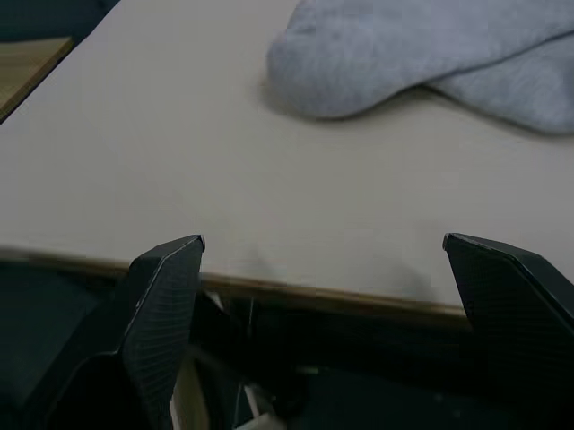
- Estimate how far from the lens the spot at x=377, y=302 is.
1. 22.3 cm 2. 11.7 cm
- 2. 11.7 cm
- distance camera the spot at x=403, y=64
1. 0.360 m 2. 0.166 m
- 2. 0.166 m
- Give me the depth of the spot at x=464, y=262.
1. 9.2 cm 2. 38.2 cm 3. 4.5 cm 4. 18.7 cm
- 1. 9.2 cm
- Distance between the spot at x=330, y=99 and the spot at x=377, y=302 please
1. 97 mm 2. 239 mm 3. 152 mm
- 1. 97 mm
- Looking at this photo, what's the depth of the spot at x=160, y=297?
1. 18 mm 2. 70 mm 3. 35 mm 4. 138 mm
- 2. 70 mm
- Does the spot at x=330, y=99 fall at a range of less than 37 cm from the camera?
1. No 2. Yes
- 2. Yes
